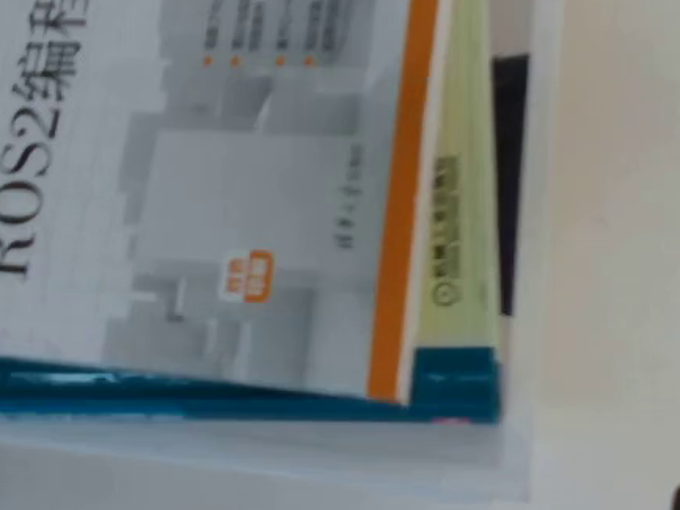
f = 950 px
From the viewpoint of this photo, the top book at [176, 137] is 272 mm away.
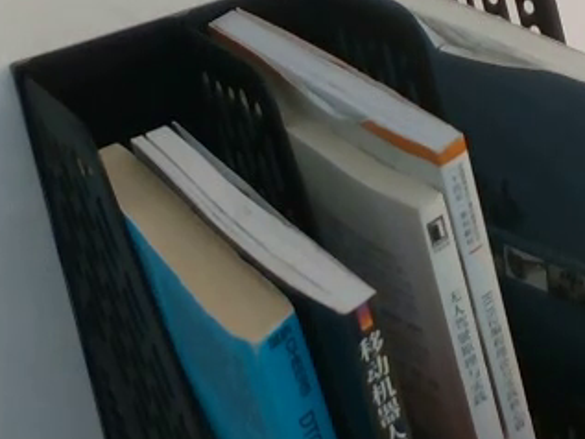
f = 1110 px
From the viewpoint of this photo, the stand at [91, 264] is 495 mm away.
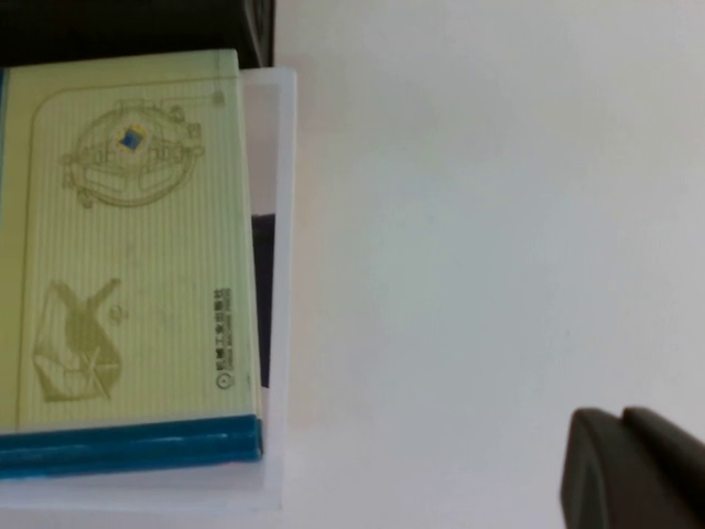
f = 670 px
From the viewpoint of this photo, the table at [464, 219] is 366 mm away.
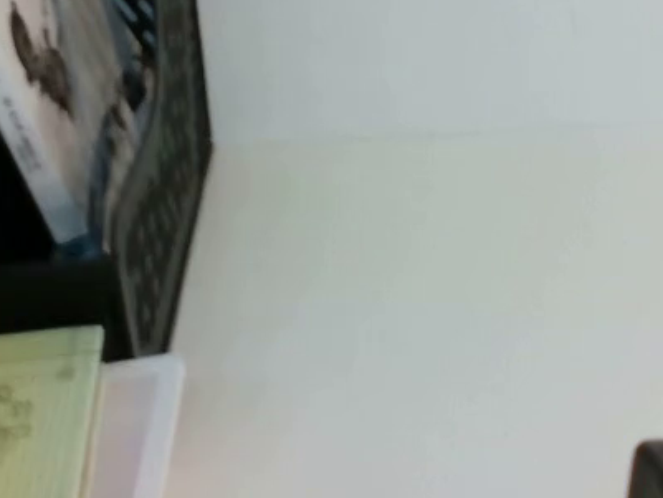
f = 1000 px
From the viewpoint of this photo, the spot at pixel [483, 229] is 512 mm away.
